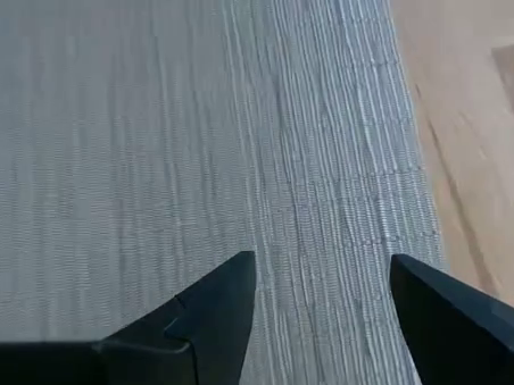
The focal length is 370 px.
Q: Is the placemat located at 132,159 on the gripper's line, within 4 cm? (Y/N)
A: N
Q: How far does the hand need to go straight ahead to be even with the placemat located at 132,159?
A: around 70 mm
